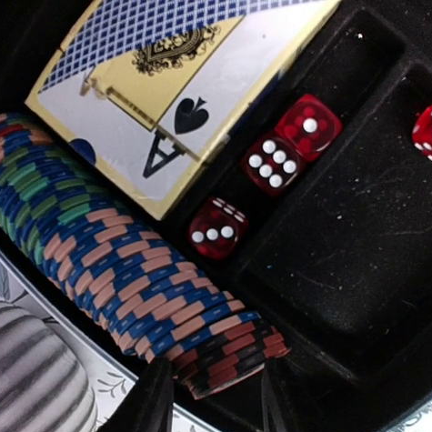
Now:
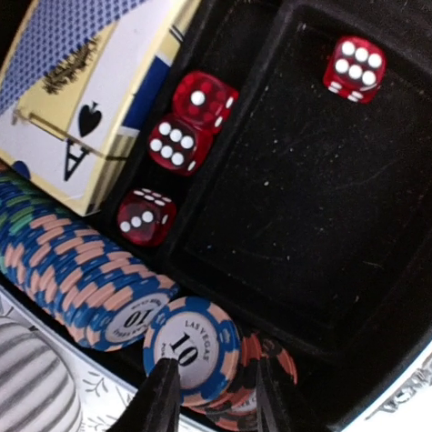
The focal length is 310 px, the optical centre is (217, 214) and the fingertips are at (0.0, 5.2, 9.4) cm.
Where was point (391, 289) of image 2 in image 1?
[425, 327]
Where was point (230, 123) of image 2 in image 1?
[329, 156]
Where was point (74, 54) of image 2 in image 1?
[181, 36]
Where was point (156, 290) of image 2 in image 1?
[231, 311]
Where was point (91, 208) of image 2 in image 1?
[167, 213]
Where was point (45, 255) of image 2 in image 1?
[104, 255]
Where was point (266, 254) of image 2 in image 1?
[322, 281]
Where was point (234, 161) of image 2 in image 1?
[315, 190]
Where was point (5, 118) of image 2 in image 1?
[70, 84]
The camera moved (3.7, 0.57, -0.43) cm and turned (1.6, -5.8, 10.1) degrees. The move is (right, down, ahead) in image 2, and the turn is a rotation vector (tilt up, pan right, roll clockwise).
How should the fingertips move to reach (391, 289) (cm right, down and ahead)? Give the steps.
In image 1: (425, 327)
Lens distortion: too large to triangulate
Depth ≈ 8.8 cm
Right of the camera ≈ 5.6 cm
Down from the camera ≈ 2.4 cm
Offset = (right, down, depth) - fingertips = (5.6, 2.4, 8.8) - (0.0, 5.2, 9.4) = (5.6, -2.8, -0.6) cm
Would closing now pinch that exact spot? no
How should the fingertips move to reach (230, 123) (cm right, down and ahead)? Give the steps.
In image 1: (329, 156)
Lens distortion: small
Without the rotation = (329, 156) rotated by (-1.6, 5.8, -10.1) degrees = (353, 140)
Parallax in x = 353 - 230 = 123 px
Pixels from centre = 353 - 217 = 136 px
Depth = (focal length · move right - pixels from centre · move ahead) / parallax = (310 · 3.7 - 136 · (-0.43)) / 123 = (1147 - (-58.48)) / 123 = 1205.48 / 123 = 9.8 cm
Right of the camera = (x - centre x) · depth / focal length = (230 - 217) · 9.8 / 310 = 0.4 cm
Down from the camera = (y - centre y) · depth / focal length = (123 - 214) · 9.8 / 310 = -2.9 cm
Offset = (right, down, depth) - fingertips = (0.4, -2.9, 9.8) - (0.0, 5.2, 9.4) = (0.4, -8.1, 0.4) cm
Would closing now pinch that exact spot? no
